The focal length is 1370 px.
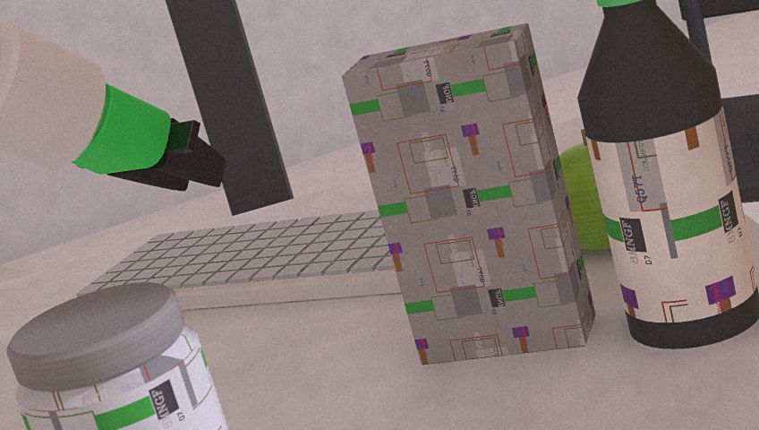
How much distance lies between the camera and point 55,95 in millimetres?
747

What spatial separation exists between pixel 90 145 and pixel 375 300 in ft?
0.682

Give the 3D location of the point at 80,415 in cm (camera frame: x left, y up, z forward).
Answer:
(10.8, -7.2, 49.4)

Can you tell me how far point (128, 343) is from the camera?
49.5 centimetres

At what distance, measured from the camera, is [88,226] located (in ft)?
14.053

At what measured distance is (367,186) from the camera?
44.10 inches

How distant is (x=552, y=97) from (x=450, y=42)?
3727 millimetres

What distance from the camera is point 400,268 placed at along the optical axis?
29.10 inches

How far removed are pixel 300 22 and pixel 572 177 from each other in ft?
11.773

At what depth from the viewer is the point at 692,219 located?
67.0 centimetres

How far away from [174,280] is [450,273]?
29.3cm

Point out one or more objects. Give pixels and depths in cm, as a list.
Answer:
- jar [114,365]: 49.4 cm

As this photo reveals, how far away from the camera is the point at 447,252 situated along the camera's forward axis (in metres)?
0.728

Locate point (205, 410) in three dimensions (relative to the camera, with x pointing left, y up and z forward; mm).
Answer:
(66, -74, 520)

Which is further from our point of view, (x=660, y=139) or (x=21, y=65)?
(x=21, y=65)

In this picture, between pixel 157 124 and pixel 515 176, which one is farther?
pixel 157 124

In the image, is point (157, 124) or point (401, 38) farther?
point (401, 38)

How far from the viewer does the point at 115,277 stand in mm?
1009
